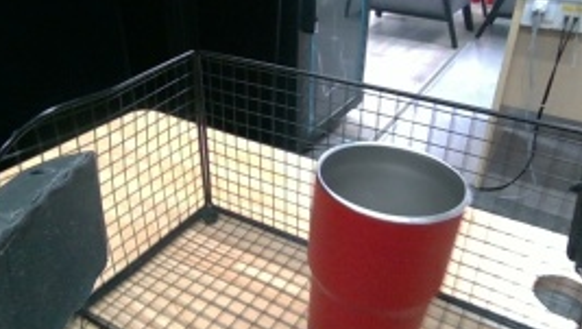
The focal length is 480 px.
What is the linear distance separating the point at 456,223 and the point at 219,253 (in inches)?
9.21

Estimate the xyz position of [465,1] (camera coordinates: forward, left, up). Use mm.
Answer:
(3197, -1207, 1133)

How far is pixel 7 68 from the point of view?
1132 mm

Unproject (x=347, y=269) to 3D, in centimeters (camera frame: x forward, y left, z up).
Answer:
(25.4, -3.0, -5.5)

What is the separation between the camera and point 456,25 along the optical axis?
3.548m

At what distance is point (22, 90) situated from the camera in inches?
46.52

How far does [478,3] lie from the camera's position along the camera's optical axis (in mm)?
3553

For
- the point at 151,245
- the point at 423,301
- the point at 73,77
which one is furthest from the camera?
the point at 73,77

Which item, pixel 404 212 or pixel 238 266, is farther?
pixel 238 266

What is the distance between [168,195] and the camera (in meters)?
0.494

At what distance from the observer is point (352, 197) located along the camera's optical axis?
0.989ft

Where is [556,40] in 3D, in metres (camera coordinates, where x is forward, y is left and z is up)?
(1.332, -0.767, 0.359)

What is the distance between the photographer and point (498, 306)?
1.209 feet

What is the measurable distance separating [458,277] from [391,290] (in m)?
0.168

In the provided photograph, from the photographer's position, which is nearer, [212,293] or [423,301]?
[423,301]

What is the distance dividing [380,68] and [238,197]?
2364 mm

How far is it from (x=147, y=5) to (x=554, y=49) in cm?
122.2

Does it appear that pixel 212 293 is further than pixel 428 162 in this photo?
Yes

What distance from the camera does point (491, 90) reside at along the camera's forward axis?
7.974ft

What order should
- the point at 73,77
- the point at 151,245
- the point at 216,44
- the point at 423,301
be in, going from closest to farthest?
1. the point at 423,301
2. the point at 151,245
3. the point at 73,77
4. the point at 216,44

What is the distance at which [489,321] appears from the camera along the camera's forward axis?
354 mm

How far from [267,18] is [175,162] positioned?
0.987 meters

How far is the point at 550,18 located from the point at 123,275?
137.0cm
